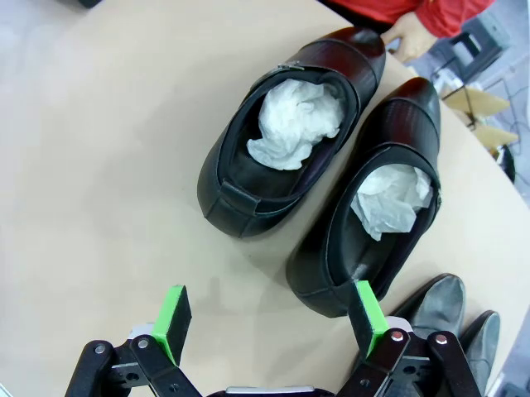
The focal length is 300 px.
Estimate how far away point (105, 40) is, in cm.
26.8
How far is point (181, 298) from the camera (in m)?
0.129
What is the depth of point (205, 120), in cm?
27.2
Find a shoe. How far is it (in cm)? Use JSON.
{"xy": [245, 196], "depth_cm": 17.1}
